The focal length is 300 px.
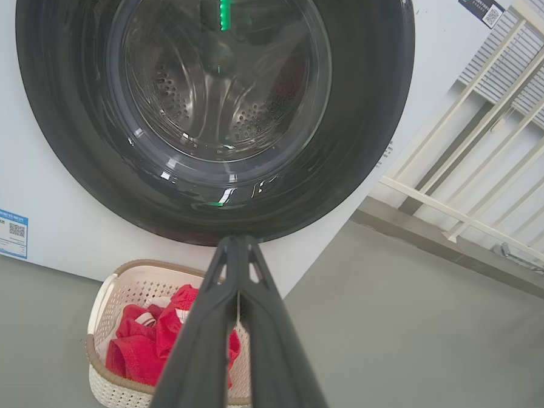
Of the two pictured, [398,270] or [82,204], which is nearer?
[82,204]

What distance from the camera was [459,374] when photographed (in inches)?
38.78

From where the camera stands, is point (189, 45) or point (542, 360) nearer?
point (189, 45)

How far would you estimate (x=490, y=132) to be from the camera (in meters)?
1.623

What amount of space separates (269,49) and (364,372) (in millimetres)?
798

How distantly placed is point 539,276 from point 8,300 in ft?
9.517

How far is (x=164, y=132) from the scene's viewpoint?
1.557ft

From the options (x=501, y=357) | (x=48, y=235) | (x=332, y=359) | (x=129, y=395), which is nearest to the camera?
(x=129, y=395)

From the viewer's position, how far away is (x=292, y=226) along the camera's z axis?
50.2 centimetres

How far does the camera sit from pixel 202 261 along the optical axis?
1.887 feet

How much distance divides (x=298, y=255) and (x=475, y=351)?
101.1 centimetres

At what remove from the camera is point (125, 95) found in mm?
427

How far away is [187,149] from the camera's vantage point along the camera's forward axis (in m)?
0.495

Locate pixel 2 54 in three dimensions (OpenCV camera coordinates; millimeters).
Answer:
(-354, -200, 349)

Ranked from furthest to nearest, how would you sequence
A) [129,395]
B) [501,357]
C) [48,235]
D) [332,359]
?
[501,357] → [332,359] → [48,235] → [129,395]

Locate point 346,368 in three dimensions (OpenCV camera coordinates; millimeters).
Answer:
(196, 429, 768)

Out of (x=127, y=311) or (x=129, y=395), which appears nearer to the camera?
(x=129, y=395)

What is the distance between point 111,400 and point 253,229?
330 millimetres

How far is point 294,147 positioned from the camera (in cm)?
48.3

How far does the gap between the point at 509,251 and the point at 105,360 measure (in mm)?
2428

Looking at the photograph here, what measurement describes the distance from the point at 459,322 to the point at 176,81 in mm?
1426

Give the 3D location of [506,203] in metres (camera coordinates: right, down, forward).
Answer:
(1.358, -0.003, 1.829)

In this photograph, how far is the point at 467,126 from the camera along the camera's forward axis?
5.369ft
